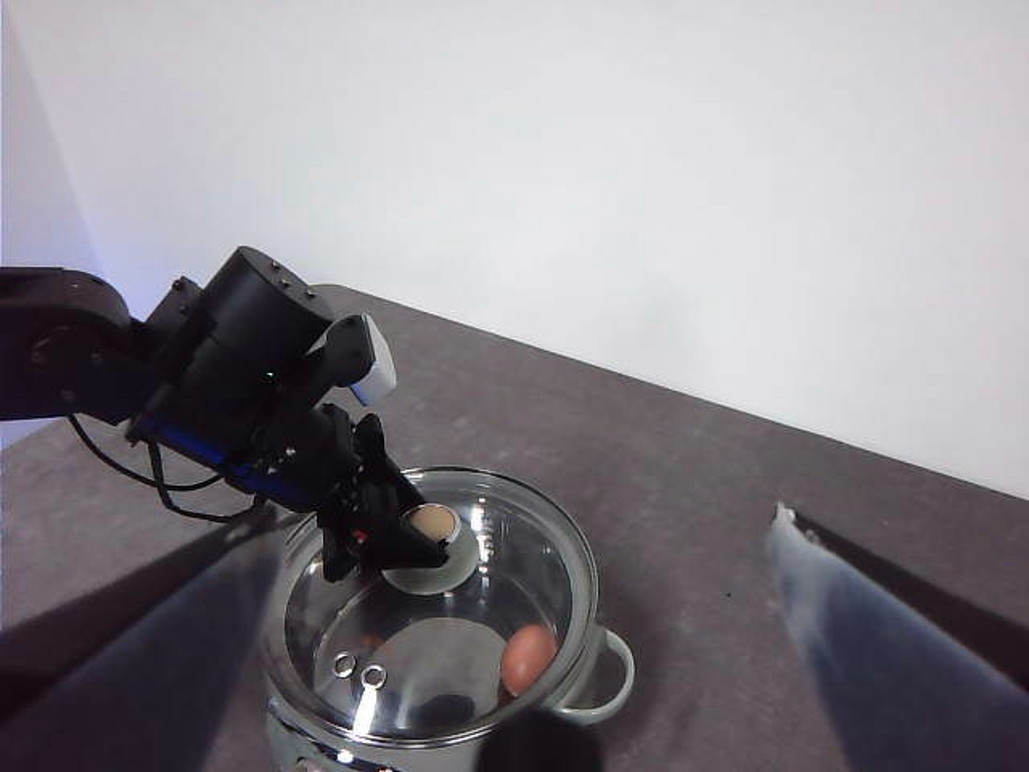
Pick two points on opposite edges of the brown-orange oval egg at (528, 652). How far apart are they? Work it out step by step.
Actual size ≈ 5.0 cm
Endpoints: (501, 680), (550, 631)
Apparent size = sqrt((550 - 501)^2 + (680 - 631)^2) = 69 px
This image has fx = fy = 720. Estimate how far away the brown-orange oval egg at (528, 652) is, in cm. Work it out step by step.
Depth = focal length * actual size / apparent size = 720 * 5.0 / 69 = 52.2 cm
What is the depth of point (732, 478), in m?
0.810
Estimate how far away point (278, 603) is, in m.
0.520
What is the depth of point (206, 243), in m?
1.221
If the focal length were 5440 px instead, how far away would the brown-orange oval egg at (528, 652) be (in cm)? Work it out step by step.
Depth = focal length * actual size / apparent size = 5440 * 5.0 / 69 = 394.2 cm
